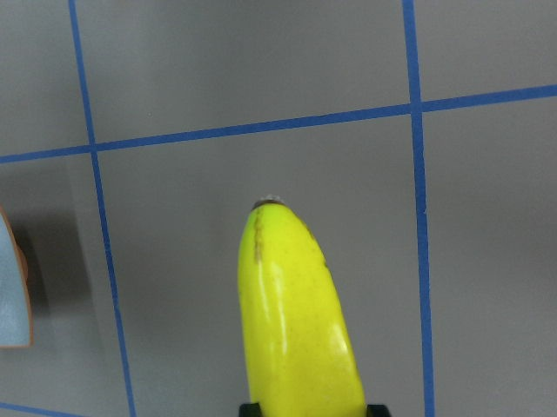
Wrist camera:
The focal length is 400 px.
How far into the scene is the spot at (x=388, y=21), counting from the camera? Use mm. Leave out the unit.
390
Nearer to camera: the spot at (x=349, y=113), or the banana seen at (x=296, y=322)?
banana seen at (x=296, y=322)
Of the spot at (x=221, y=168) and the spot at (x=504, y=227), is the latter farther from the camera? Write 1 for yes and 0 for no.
0
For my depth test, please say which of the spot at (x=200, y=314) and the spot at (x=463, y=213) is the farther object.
spot at (x=200, y=314)
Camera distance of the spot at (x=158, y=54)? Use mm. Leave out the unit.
476
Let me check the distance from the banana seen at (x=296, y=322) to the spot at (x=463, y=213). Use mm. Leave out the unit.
304
